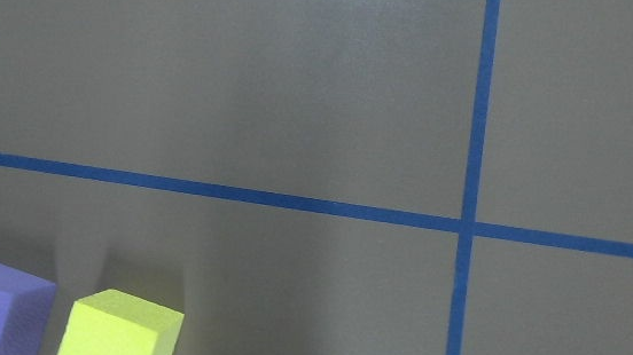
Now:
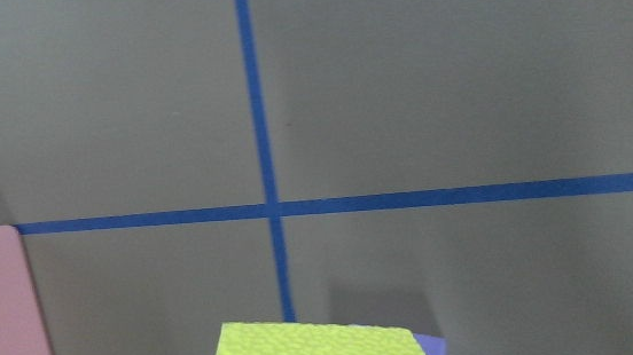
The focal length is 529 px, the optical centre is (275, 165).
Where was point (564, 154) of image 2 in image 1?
[175, 162]
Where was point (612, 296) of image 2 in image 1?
[177, 271]
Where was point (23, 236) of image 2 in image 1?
out of view
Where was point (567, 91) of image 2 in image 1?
[188, 119]
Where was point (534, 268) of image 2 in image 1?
[134, 240]
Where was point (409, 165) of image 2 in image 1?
[73, 143]
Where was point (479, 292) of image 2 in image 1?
[92, 252]
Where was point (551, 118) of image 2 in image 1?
[173, 135]
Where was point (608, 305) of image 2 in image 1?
[172, 277]
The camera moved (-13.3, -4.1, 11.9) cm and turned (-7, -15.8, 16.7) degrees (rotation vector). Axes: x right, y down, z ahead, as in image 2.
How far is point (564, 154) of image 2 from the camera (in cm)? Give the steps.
Same point in image 1: (175, 162)
Lens distortion: small
With the camera's turn undone = (175, 162) rotated by (7, 15.8, -16.7) degrees = (314, 106)
Parallax in x = 314 - 564 = -250 px
Pixels from centre = 314 - 275 = 39 px
Depth = (focal length · move right - pixels from centre · move ahead) / parallax = (529 · (-13.3) - 39 · 11.9) / (-250) = (-7035.7 - 464.1) / (-250) = -7499.8 / (-250) = 30.0 cm
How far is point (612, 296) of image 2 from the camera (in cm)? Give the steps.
Same point in image 1: (177, 271)
Lens distortion: small
With the camera's turn undone = (177, 271) rotated by (7, 15.8, -16.7) degrees = (347, 207)
Parallax in x = 347 - 612 = -265 px
Pixels from centre = 347 - 275 = 72 px
Depth = (focal length · move right - pixels from centre · move ahead) / parallax = (529 · (-13.3) - 72 · 11.9) / (-265) = (-7035.7 - 856.8) / (-265) = -7892.5 / (-265) = 29.8 cm
